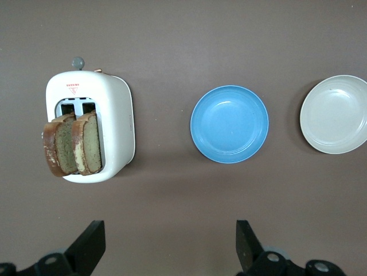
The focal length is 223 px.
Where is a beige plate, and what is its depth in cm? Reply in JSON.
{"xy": [335, 115], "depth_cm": 56.2}
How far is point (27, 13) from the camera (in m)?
0.539
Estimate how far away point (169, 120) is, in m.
0.582
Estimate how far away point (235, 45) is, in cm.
54.8
